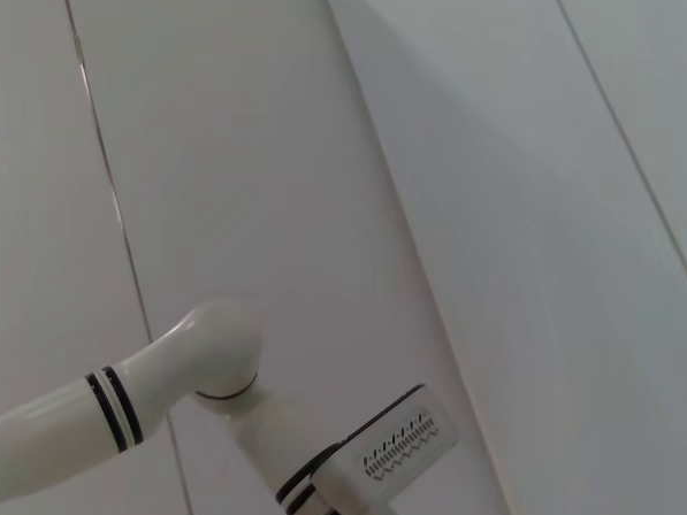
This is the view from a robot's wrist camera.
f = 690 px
[request] I want to know how far the point at <679, 218> is from the camera. In cm, please. Answer in a sentence.
[reply] From the lens, the point at <679, 218> is about 57.5 centimetres away.
[request] Distance of the point at <315, 117> from the lens (cm)? Answer in a sentence.
[reply] Measured from the camera, the point at <315, 117> is 99.1 centimetres away.
[request] Has the point at <554, 192> got more than 30 centimetres of space between it and the camera? Answer yes or no.
[reply] yes
[request] distance from camera to the point at <658, 204> (cm)? Answer in a sentence.
[reply] The depth of the point at <658, 204> is 59.2 centimetres.
[request] Please tell me whether the point at <669, 439> or the point at <44, 360> is farther from the camera. Answer in a sentence.
[reply] Checking the point at <669, 439> against the point at <44, 360>, the farther from the camera turns out to be the point at <44, 360>.
